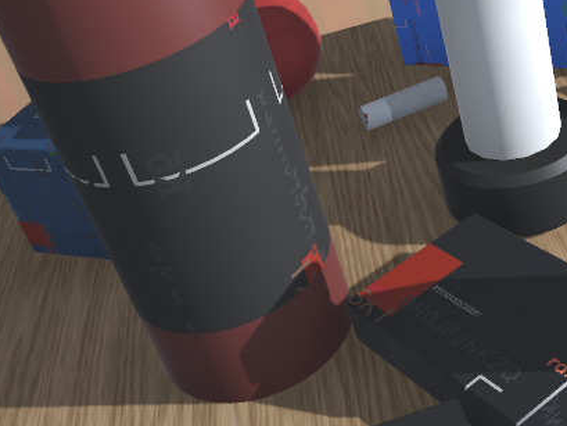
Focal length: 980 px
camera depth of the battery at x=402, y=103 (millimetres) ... 548
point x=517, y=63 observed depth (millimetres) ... 406
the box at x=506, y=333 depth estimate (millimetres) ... 365
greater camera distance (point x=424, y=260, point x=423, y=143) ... point x=423, y=143
